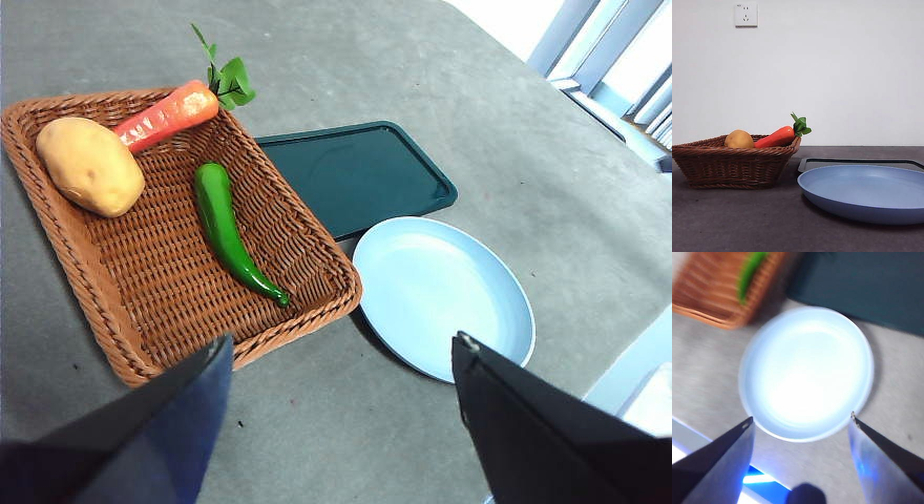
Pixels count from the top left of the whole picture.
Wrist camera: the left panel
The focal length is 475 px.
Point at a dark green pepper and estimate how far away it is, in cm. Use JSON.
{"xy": [228, 228], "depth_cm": 41.3}
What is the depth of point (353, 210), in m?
0.532
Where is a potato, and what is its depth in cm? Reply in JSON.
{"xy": [87, 166], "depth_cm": 36.9}
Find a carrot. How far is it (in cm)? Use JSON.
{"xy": [166, 115], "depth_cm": 43.4}
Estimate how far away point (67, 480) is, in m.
0.064
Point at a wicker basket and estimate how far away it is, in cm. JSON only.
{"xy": [83, 280], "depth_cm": 31.2}
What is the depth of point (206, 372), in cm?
10.6
